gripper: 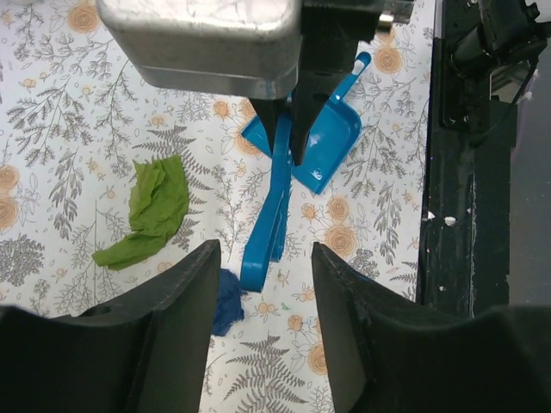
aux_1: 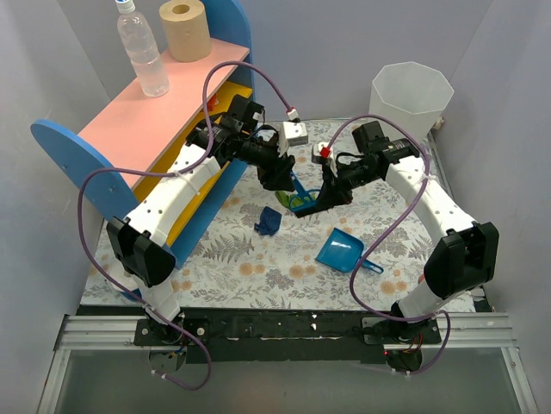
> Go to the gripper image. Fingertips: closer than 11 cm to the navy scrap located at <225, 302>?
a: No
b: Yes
a
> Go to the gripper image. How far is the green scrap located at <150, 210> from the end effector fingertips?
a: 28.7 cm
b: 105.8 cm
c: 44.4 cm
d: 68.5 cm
a
